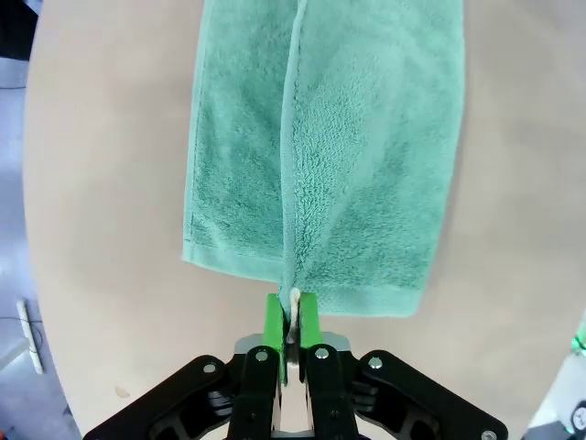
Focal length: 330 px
- Find the distance between point 222,115 and the camera. I need it in mm. A rough figure will do. Return JSON.
- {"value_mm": 229}
- Which is nearest the camera out of point 463,302 and the towel at 320,148? Return JSON.
- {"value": "towel at 320,148"}
- what's the real distance point 379,300 to the towel at 320,148
I need it in mm. A rough figure will do. Return JSON.
- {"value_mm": 116}
- Can you estimate how far point 463,302 is from point 319,72, in mm? A rough figure will do. Return JSON.
- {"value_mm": 216}
- Judging from the image, how far is point 201,351 from point 395,110, in mm? A rough figure will do. Return JSON.
- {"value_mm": 254}
- Tell me if point 379,300 is beyond 500 mm from the camera. Return JSON.
- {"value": false}
- Which one is deeper in the image, point 201,351 or point 319,72? Return JSON.
- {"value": "point 201,351"}
- In this photo, does point 28,389 lie less than 2800 mm from the point the shot was taken from? Return JSON.
- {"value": true}
